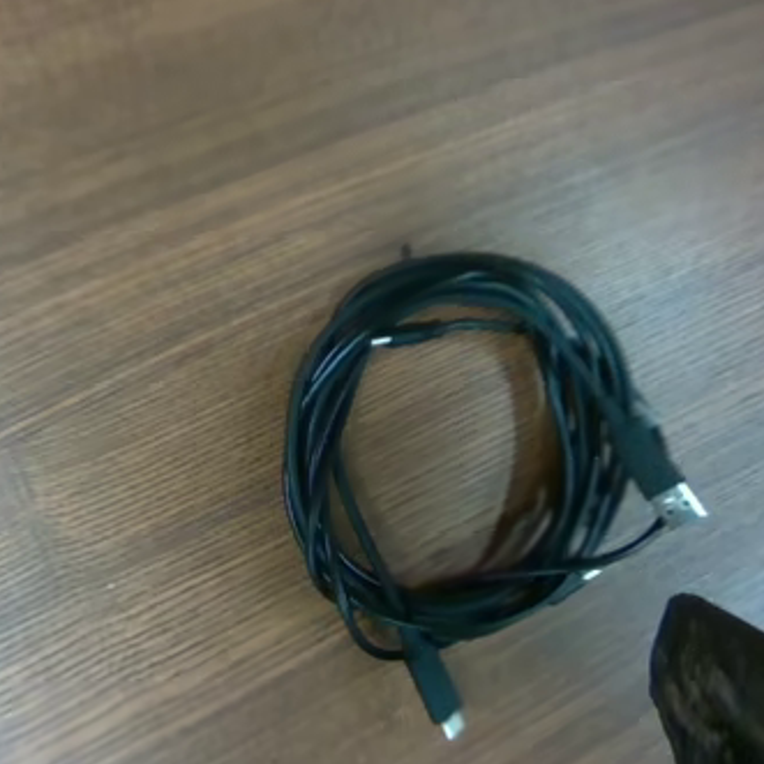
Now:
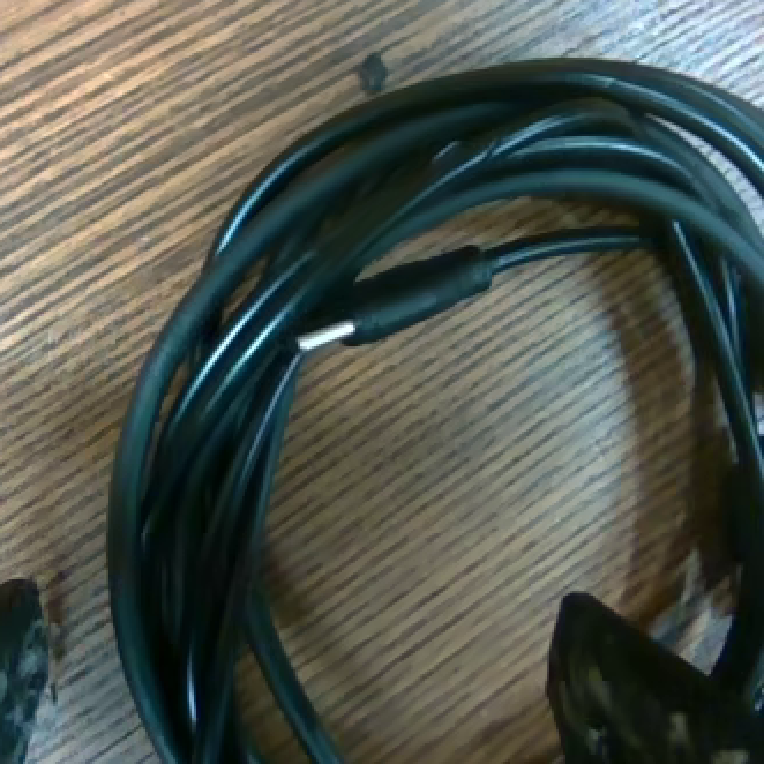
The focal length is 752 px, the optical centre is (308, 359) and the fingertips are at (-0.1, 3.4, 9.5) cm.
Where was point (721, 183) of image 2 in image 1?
[549, 309]
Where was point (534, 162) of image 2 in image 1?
[467, 289]
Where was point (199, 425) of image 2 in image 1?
[326, 376]
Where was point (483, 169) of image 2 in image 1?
[446, 289]
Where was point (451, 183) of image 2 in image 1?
[432, 292]
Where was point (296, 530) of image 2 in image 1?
[356, 434]
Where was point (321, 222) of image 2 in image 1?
[380, 303]
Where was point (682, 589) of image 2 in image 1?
[535, 504]
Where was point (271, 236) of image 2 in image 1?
[360, 308]
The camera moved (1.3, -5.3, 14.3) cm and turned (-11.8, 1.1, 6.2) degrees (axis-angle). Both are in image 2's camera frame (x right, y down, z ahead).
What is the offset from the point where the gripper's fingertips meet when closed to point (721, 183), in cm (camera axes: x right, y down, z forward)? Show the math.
Match in image 1: (549, 309)
Lens distortion: small
Corrected for the turn = (549, 309) rotated by (11.8, -1.1, -6.2) degrees = (527, 124)
Disparity in x = 527 - 721 = -194 px
Pixels from centre = 527 - 308 = 219 px
Depth = (focal length * move right - pixels from centre * move ahead) / disparity = (752 * 1.3 - 219 * 14.3) / (-194) = (977.6 - 3131.7) / (-194) = -2154.1 / (-194) = 11.1 cm
Right of the camera = (x - centre x) * depth / focal length = (721 - 308) * 11.1 / 752 = 6.1 cm
Down from the camera = (y - centre y) * depth / focal length = (183 - 359) * 11.1 / 752 = -2.6 cm
From the fingertips = (right, down, depth) - fingertips = (6.1, -2.6, 11.1) - (-0.1, 3.4, 9.5) = (6.2, -6.0, 1.6) cm
Would closing now pinch that exact spot? no
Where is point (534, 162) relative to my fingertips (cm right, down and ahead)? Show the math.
Match in image 1: (467, 289)
Lens distortion: small
Corrected for the turn = (467, 289) rotated by (11.8, -1.1, -6.2) degrees = (441, 111)
Disparity in x = 441 - 534 = -93 px
Pixels from centre = 441 - 308 = 133 px
Depth = (focal length * move right - pixels from centre * move ahead) / disparity = (752 * 1.3 - 133 * 14.3) / (-93) = (977.6 - 1901.9) / (-93) = -924.3 / (-93) = 9.9 cm
Right of the camera = (x - centre x) * depth / focal length = (534 - 308) * 9.9 / 752 = 3.0 cm
Down from the camera = (y - centre y) * depth / focal length = (162 - 359) * 9.9 / 752 = -2.6 cm
From the fingertips = (right, down, depth) - fingertips = (3.0, -2.6, 9.9) - (-0.1, 3.4, 9.5) = (3.1, -6.0, 0.4) cm
Would closing now pinch that exact spot? no
